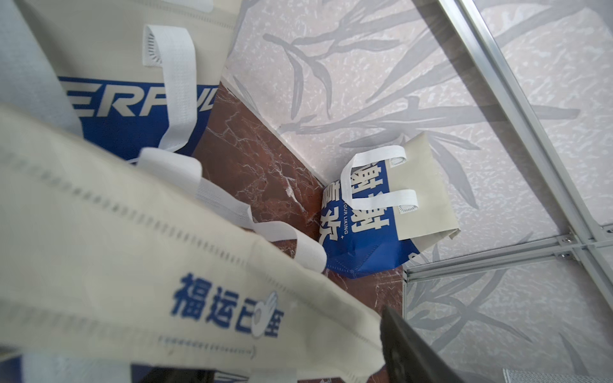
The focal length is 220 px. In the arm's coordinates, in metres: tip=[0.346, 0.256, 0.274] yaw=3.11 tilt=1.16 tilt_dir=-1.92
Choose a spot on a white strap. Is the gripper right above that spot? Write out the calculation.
White strap: pixel (401, 197)
Where the gripper would land: (179, 337)
Error right in the picture ≈ 0.234 m
Error up in the picture ≈ 0.176 m
Picture right, in the arm's axes = (cos(yaw), sin(yaw)) = (cos(3.11), sin(3.11)) = (-1.000, 0.032)
Picture up, in the arm's axes = (-sin(yaw), cos(yaw)) = (-0.032, -1.000)
Move = error right · picture right + error up · picture up = 0.234 · (-1.000, 0.032) + 0.176 · (-0.032, -1.000) = (-0.240, -0.169) m
New position = tip + move = (0.346, 0.256) + (-0.240, -0.169) = (0.106, 0.087) m
Distance to move = √((-0.240)² + (-0.169)²) = 0.294 m
Lined up (within 0.02 m)? 0.294 ≥ 0.02, so no
